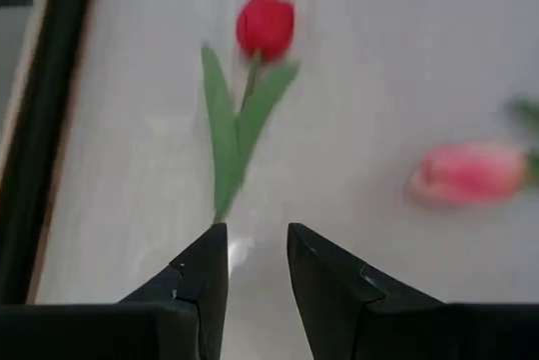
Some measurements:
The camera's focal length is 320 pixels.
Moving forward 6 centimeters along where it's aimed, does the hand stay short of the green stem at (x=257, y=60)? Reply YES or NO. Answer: YES.
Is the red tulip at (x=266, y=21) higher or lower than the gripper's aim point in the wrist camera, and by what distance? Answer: 8.0 centimeters up.
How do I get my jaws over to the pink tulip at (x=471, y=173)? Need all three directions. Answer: 10.1 centimeters right / 0.9 centimeters up / 4.3 centimeters forward.
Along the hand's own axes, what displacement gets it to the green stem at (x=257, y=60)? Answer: 0.7 centimeters right / 5.8 centimeters up / 11.7 centimeters forward.
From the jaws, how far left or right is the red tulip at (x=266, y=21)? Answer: 1.2 centimeters right.
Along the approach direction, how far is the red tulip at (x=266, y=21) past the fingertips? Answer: Roughly 11.7 centimeters.
